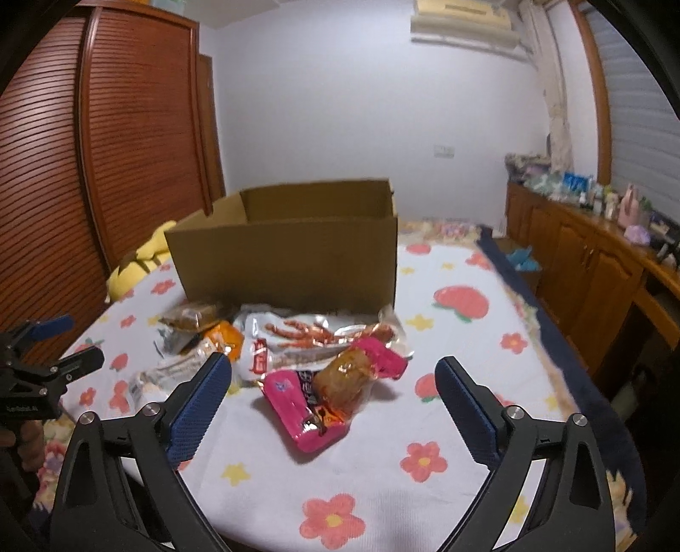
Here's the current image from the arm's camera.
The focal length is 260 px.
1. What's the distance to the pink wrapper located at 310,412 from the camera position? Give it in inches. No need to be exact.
7
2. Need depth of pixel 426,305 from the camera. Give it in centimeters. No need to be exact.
31
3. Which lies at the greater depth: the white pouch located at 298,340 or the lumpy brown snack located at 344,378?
white pouch
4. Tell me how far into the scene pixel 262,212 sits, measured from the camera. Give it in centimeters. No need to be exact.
50
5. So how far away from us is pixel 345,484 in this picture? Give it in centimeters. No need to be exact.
14
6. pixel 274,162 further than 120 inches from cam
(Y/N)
N
